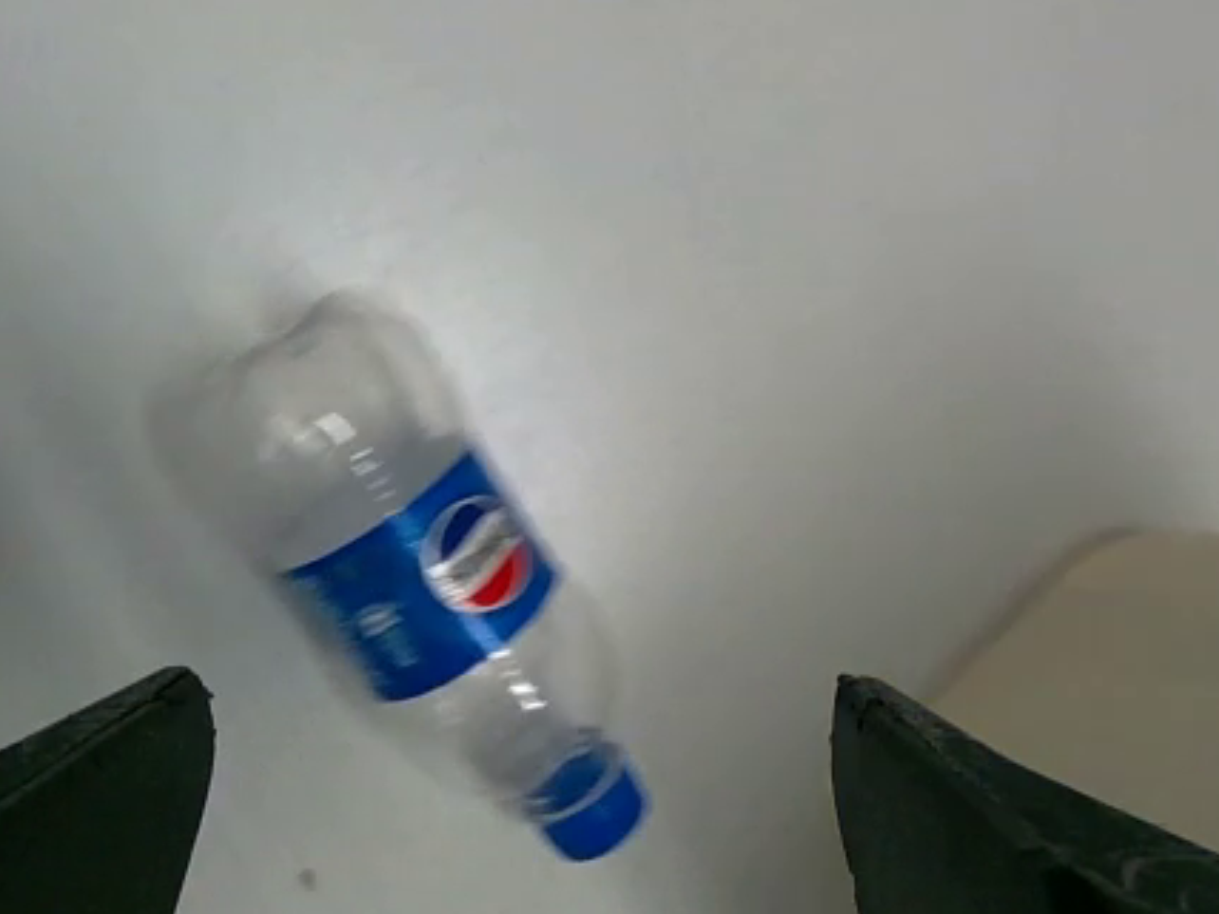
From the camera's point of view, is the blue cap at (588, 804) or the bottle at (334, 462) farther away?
The blue cap, by depth.
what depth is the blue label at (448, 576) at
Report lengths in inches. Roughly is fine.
10 inches, roughly.
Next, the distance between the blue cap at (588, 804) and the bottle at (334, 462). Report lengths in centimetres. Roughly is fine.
Roughly 11 centimetres in a straight line.
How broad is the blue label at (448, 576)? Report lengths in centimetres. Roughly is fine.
5 centimetres, roughly.
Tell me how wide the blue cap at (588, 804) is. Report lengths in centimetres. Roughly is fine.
It measures about 3 centimetres.
